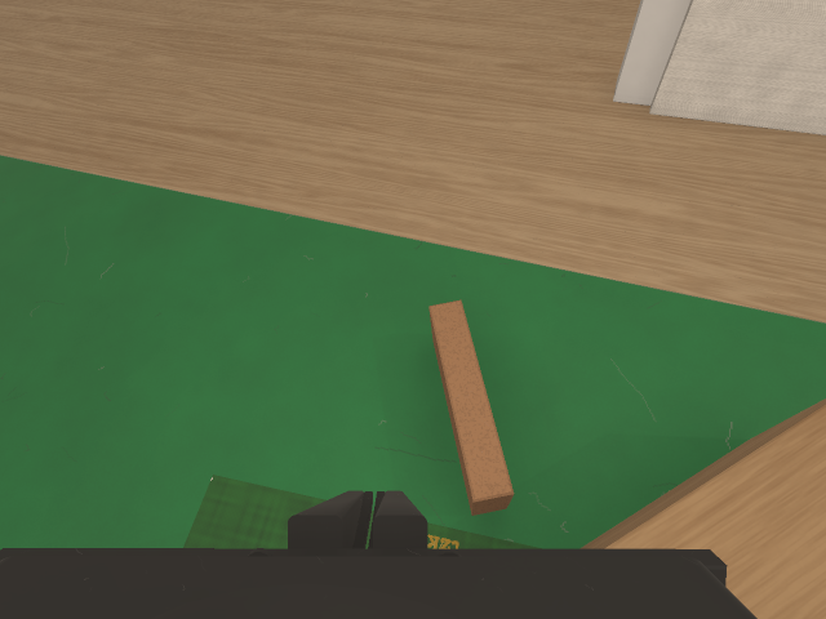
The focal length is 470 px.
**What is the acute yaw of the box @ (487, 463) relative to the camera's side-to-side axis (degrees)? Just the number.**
80

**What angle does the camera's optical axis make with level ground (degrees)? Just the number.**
59

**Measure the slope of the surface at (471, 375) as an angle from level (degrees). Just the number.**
1

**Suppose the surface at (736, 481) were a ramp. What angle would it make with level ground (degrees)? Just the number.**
0

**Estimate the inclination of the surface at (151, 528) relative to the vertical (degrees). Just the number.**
90

